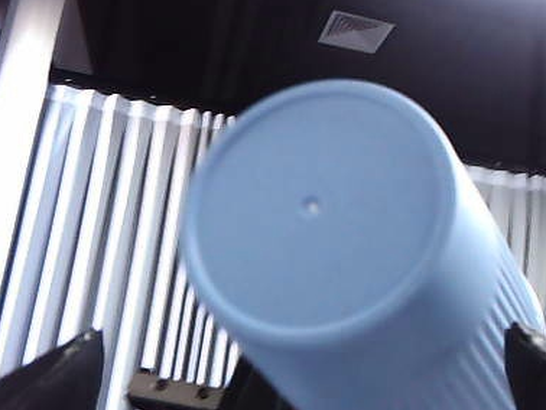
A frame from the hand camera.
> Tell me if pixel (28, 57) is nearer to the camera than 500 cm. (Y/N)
Y
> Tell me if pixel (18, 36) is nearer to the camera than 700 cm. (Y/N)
Y
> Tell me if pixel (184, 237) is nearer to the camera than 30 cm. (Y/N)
Y
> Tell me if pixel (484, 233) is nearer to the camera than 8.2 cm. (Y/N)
N
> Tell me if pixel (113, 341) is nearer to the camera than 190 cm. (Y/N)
N
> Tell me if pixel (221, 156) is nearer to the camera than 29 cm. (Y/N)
Y
